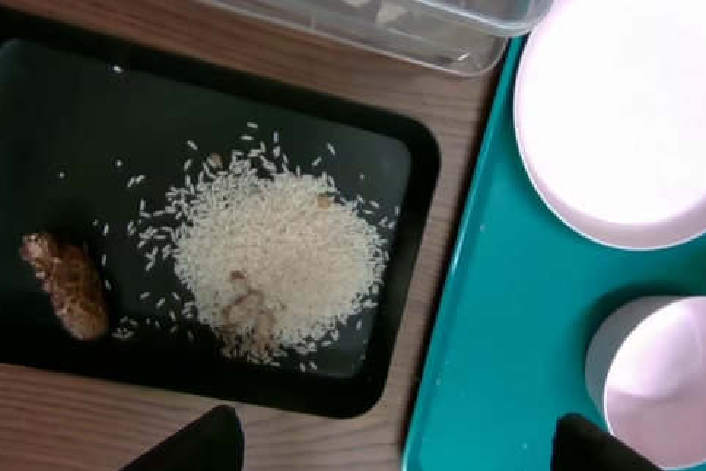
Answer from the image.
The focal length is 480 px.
The straight-line distance between the gripper tips and the black tray near (66, 115) is 29.2 cm.
Laterally, the teal tray near (538, 283) lies away from the gripper tips by 9.8 cm to the right.
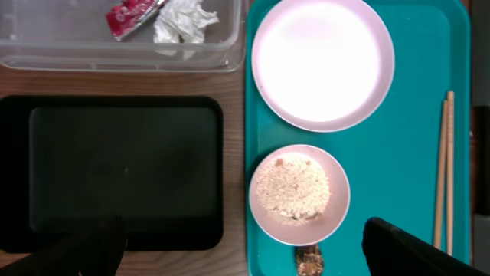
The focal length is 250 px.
The straight-line distance between the gripper tips and the red wrapper is 30.6 cm.
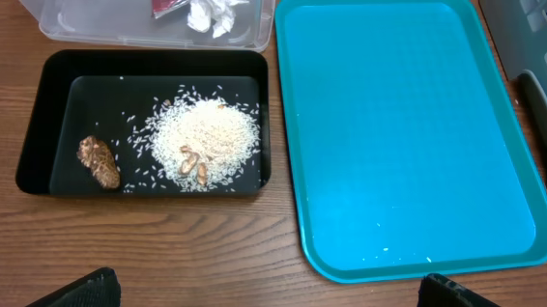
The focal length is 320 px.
The straight-line distance between the gripper tips and the black tray near (99, 83) is 41.6 cm.
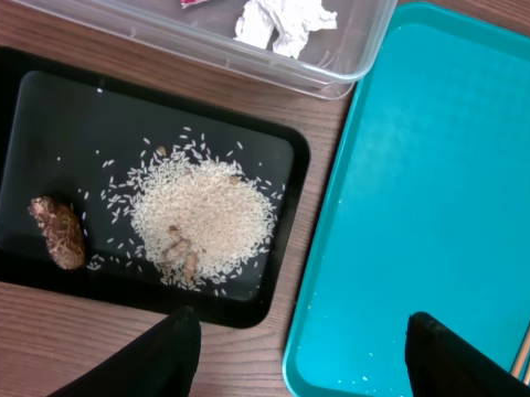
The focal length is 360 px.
The straight-line distance between the gripper tips and the black tray near (52, 110) is 33.1 cm.
